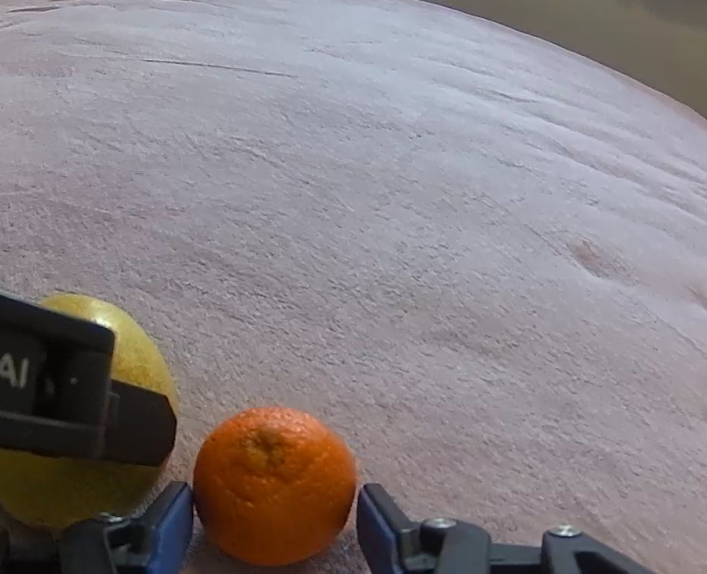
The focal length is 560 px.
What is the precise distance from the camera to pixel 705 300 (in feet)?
1.159

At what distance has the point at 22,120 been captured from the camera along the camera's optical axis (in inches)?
13.65

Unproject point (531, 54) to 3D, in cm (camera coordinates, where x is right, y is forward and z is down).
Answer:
(32.6, 92.8, -42.1)

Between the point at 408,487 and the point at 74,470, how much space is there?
10.6 cm

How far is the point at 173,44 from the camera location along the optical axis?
549mm

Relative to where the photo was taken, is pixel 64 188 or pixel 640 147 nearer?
pixel 64 188

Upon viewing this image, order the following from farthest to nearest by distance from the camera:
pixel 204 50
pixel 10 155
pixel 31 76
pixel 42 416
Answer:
pixel 204 50
pixel 31 76
pixel 10 155
pixel 42 416

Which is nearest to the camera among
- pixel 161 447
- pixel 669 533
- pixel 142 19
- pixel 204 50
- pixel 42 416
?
pixel 42 416

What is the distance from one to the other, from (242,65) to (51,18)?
12.68 inches

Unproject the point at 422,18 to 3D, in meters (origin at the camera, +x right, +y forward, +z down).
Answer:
(0.138, 0.965, -0.498)

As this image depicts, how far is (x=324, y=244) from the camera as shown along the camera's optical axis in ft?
0.933

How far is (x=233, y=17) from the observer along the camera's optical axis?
703mm

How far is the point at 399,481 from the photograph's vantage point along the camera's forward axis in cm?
17.9

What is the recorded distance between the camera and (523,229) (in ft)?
1.150

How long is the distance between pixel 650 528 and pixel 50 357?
21.1cm

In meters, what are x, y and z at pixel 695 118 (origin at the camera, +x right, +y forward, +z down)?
(0.785, 1.087, -0.404)

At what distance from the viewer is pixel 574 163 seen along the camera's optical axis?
0.494 metres

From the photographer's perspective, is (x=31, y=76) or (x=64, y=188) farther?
(x=31, y=76)

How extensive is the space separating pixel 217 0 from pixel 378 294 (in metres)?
0.729

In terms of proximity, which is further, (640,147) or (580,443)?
(640,147)

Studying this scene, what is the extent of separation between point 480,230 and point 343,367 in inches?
6.18

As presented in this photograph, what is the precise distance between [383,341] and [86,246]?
14.3 centimetres

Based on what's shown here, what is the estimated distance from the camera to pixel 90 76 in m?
0.440
